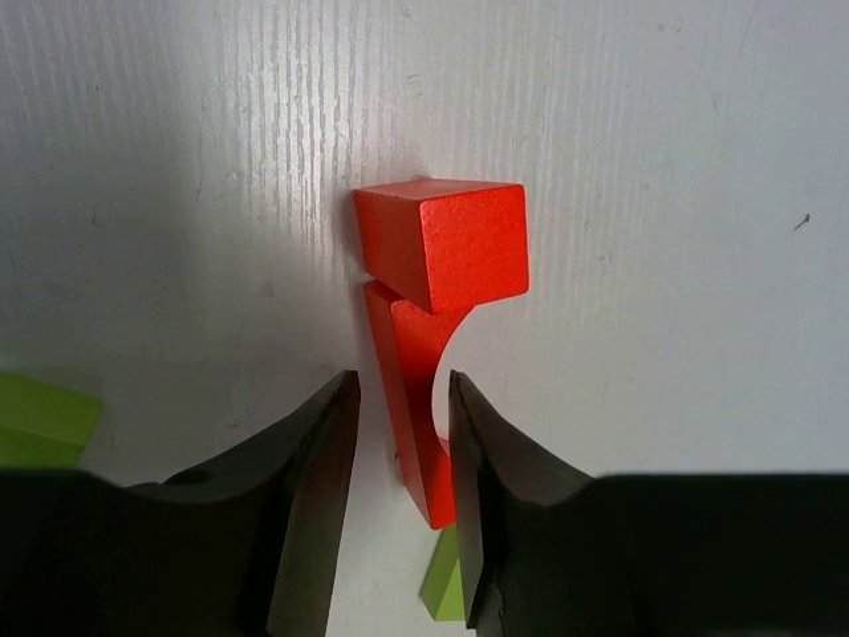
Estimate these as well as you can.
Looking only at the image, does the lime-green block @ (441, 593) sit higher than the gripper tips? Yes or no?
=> No.
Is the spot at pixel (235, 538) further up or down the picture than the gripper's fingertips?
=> Down.
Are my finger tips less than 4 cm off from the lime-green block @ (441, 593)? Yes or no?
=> No.
